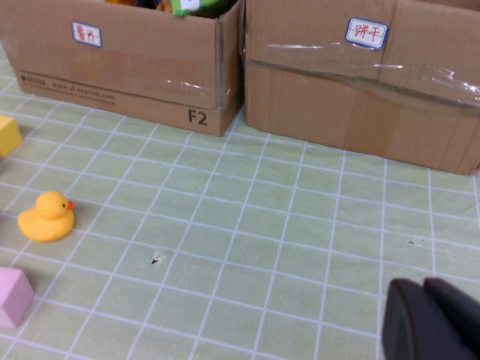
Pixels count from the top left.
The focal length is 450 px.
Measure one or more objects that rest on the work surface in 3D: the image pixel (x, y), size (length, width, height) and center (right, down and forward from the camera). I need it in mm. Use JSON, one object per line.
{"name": "yellow rubber duck", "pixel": [52, 218], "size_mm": [51, 29, 41], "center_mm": [-186, 40, 440]}

